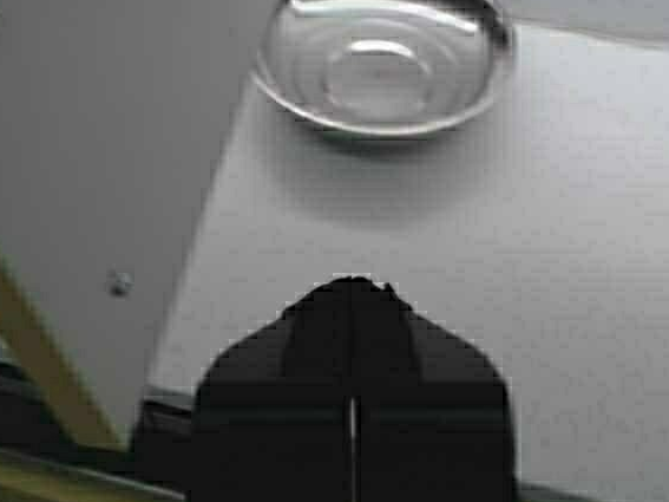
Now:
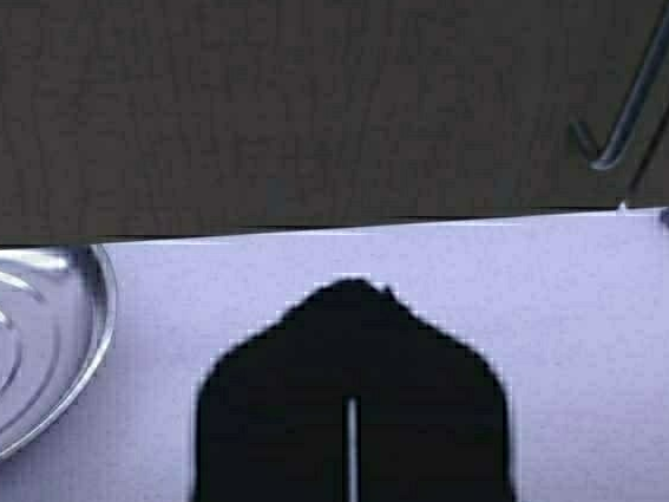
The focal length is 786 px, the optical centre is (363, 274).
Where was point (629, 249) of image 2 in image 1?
out of view
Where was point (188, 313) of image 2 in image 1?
[561, 89]
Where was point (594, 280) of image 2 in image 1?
out of view
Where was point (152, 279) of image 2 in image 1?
[537, 58]
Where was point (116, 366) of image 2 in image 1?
[498, 110]
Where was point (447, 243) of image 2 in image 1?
out of view
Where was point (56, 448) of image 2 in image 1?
[445, 151]
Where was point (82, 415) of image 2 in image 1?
[467, 135]
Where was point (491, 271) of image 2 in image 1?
out of view
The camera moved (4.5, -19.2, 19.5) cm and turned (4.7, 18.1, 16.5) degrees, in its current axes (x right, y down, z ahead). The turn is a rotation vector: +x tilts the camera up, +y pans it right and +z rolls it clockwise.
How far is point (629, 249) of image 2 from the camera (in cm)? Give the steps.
Match in image 1: out of view, so can't triangulate
Depth by eye ≈ 82.6 cm
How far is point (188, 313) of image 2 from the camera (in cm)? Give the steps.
Match in image 1: (561, 89)
Lens distortion: small
With the camera's turn undone = (561, 89) rotated by (-4.7, -18.1, -16.5) degrees = (261, 147)
Parallax in y = 147 - 313 = -166 px
Pixels from centre = 147 - 274 = -127 px
Depth = (focal length * move down - pixels from centre * move ahead) / parallax = (786 * (-19.2) - (-127) * 19.5) / (-166) = (-15091.2 - (-2476.5)) / (-166) = -12614.7 / (-166) = 76.0 cm
